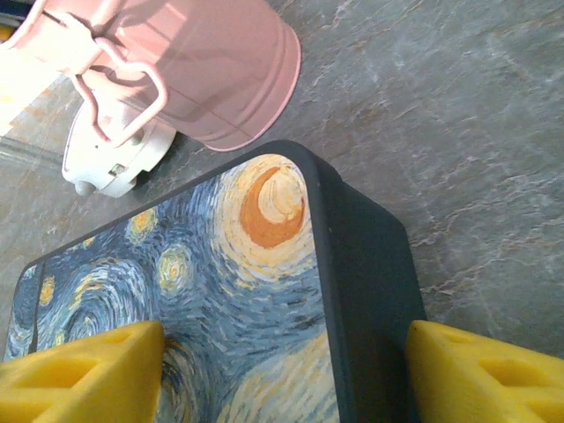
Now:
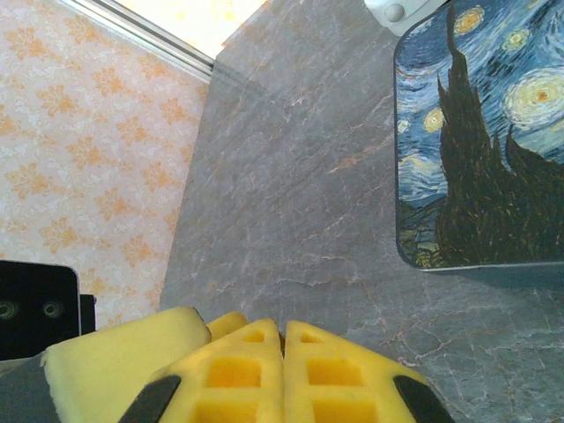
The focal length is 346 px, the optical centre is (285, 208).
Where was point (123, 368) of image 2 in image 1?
moved
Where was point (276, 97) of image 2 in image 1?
[38, 216]
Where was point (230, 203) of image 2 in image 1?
out of view
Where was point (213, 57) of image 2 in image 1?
[3, 136]
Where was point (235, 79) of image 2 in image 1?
[12, 177]
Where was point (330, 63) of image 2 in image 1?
[77, 194]
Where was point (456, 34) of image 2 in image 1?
[40, 302]
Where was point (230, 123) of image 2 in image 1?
[2, 233]
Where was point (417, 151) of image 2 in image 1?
out of view
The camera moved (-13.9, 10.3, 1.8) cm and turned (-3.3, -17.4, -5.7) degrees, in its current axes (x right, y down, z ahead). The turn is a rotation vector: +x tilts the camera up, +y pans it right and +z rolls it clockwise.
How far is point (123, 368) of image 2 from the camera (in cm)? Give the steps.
In image 1: it moved, so can't triangulate
Depth ~ 8.4 cm
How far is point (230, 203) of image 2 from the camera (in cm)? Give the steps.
In image 1: out of view, so can't triangulate
Depth ~ 45.2 cm
